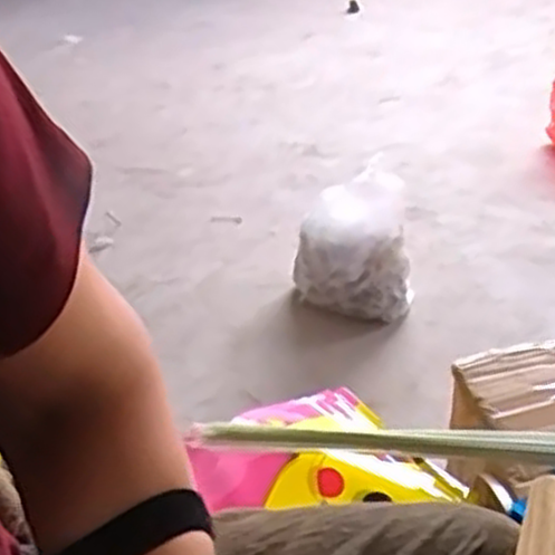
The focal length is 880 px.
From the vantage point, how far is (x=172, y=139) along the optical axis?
96.58 inches

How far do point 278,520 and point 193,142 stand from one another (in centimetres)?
190.7

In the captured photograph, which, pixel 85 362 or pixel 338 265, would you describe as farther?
pixel 338 265

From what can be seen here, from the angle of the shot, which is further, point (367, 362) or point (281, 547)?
point (367, 362)

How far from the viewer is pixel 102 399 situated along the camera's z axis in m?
0.389

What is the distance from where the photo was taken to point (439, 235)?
2.057m

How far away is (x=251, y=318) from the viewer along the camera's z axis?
5.927 feet

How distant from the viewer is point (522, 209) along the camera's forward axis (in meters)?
2.127

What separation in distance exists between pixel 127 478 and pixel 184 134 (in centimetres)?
213.9

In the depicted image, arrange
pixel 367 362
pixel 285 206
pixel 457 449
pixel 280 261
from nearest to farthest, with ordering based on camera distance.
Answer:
pixel 457 449 → pixel 367 362 → pixel 280 261 → pixel 285 206

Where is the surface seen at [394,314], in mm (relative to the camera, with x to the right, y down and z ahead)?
(233, 73, 1732)

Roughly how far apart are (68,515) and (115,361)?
0.243 feet

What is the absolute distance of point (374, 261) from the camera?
1745mm

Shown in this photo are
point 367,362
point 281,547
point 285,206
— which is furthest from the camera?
point 285,206

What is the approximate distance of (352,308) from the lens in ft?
5.770

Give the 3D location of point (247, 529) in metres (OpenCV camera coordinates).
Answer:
(-0.021, 0.173, 0.597)

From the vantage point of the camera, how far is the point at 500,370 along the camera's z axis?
1053 millimetres

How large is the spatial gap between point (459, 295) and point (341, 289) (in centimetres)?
29.1

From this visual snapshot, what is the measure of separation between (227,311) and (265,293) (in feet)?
0.338

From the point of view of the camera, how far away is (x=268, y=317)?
1801 mm

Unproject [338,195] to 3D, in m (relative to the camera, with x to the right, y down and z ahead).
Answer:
(0.126, -0.164, 1.796)

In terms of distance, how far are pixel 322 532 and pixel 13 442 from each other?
0.843 ft

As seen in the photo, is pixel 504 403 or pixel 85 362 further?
pixel 504 403
